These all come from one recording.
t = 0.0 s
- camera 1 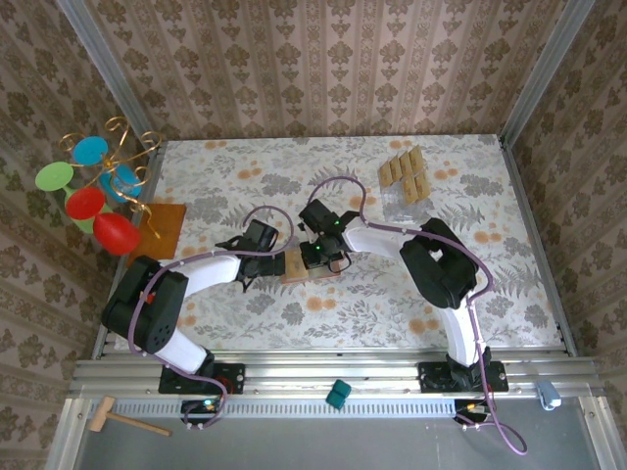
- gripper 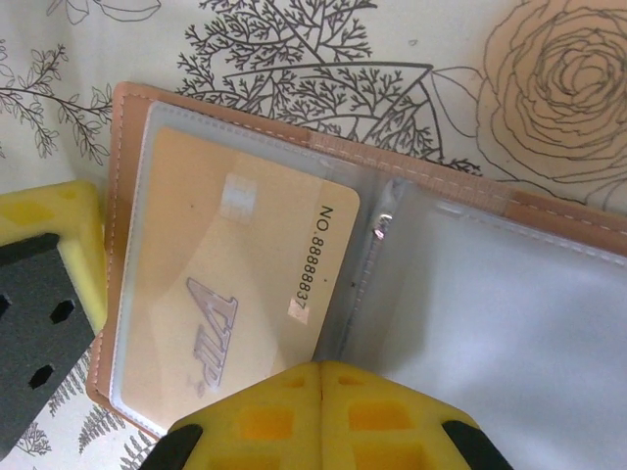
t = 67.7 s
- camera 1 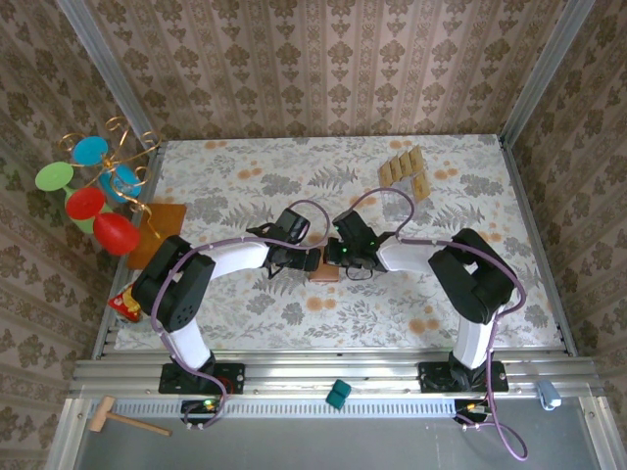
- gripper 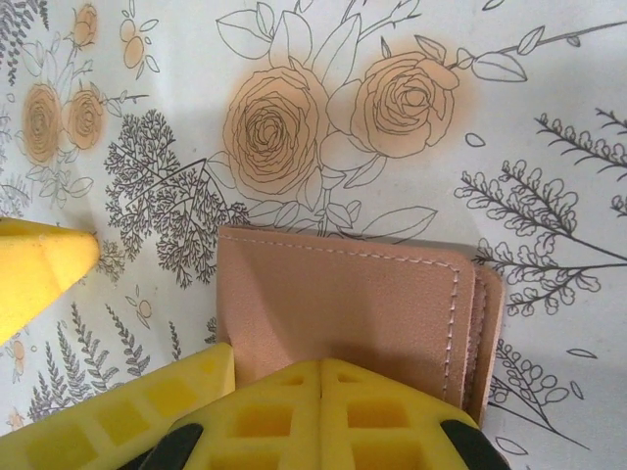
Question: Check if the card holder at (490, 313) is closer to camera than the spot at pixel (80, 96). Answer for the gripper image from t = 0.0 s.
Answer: yes

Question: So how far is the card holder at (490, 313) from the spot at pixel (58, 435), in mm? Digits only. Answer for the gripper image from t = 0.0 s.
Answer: 165

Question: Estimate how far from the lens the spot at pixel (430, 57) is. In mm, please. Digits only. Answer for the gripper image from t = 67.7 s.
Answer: 92

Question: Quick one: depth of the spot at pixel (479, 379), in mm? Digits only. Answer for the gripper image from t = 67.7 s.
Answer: 88

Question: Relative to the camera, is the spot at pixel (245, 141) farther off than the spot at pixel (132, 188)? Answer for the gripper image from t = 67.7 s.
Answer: no

